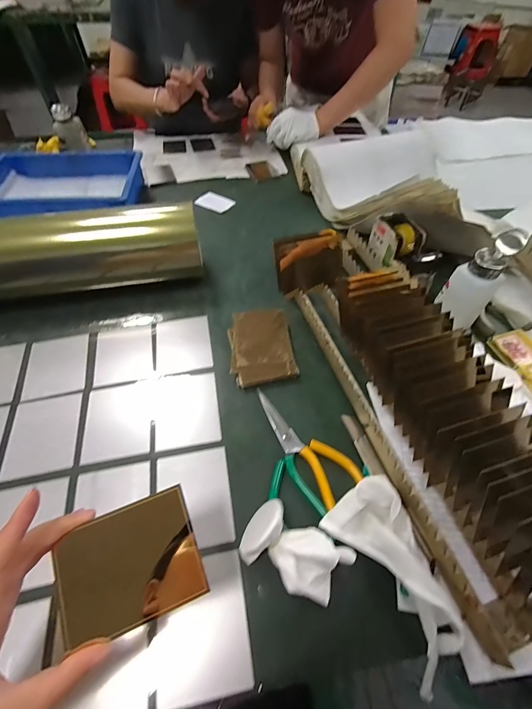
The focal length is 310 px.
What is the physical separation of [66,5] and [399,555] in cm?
278.6

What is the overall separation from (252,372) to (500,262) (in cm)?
35.2

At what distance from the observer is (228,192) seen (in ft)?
2.379

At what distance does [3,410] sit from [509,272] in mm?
829

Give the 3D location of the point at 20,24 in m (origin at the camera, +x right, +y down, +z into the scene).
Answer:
(-1.373, -1.845, 1.753)

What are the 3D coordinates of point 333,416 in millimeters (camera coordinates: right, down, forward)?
(88, 80, 409)

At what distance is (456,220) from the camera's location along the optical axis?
1.590ft

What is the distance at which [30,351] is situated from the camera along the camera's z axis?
45.9 centimetres

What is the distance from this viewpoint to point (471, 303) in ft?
1.413

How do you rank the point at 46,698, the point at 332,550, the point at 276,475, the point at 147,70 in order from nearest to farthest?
the point at 46,698, the point at 332,550, the point at 276,475, the point at 147,70

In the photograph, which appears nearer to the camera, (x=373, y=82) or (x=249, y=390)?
(x=249, y=390)

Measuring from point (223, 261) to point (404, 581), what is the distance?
1.688ft

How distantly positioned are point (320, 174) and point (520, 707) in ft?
4.234

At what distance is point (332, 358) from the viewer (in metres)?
0.412

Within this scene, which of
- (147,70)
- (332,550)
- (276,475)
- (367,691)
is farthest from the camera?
(147,70)

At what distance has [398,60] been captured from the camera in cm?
70.6

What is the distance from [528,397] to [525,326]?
0.425ft

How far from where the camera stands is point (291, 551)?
0.300m

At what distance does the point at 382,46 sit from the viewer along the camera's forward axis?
696 millimetres

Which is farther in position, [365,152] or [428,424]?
[365,152]

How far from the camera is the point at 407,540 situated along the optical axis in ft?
0.988

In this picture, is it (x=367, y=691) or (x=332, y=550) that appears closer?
(x=332, y=550)

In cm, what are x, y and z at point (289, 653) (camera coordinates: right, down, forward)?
(2.1, 27.0, 28.3)
